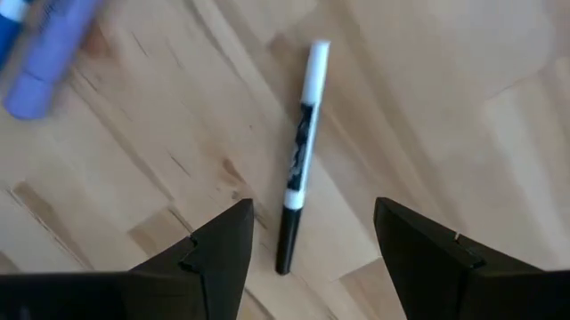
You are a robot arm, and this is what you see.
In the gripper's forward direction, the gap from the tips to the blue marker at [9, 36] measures seven centimetres.
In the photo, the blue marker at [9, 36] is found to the left of the gripper.
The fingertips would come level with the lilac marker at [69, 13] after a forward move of six centimetres.
